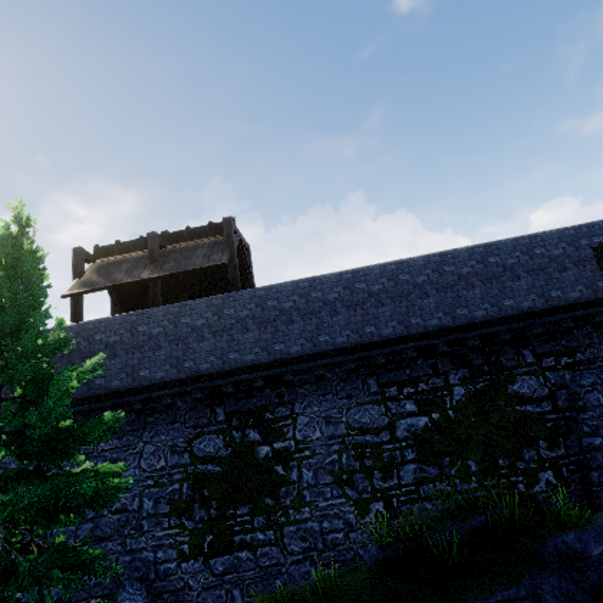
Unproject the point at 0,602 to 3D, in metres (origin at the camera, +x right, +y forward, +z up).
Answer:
(-4.85, 8.18, -4.82)

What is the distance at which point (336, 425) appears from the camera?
48.6ft

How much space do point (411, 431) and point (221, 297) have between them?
749 centimetres

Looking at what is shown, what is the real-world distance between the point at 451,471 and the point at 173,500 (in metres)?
8.50

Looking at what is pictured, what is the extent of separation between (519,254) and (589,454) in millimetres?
6163

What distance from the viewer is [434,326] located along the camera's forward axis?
48.1 feet

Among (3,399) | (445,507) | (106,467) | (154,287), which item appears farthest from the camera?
(154,287)

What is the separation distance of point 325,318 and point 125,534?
29.1 feet

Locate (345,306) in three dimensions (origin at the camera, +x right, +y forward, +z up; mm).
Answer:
(1469, 15208, -136)

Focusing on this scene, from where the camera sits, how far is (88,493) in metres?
7.37

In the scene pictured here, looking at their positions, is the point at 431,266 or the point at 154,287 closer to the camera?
the point at 431,266

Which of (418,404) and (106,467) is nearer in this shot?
(106,467)

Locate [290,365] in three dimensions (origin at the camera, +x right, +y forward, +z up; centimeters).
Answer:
(-32, 1511, -202)

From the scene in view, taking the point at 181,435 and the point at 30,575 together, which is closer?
the point at 30,575

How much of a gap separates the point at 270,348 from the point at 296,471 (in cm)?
381

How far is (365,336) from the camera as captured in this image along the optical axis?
14.9 metres

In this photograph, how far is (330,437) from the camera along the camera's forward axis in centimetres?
1476

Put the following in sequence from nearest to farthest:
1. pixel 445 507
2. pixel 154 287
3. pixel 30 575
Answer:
pixel 30 575
pixel 445 507
pixel 154 287

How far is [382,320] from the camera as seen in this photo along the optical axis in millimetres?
14923

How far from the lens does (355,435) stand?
578 inches

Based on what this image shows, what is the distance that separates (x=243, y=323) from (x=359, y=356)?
13.1 feet

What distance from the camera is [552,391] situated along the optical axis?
558 inches

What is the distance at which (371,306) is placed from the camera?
49.5ft
